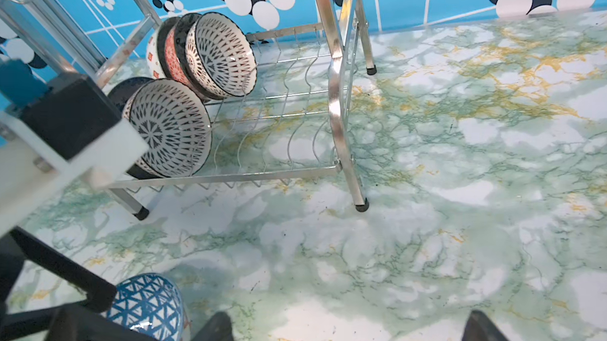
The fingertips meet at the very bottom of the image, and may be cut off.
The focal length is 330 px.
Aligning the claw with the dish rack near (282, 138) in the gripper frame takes 9 cm left and 13 cm down.
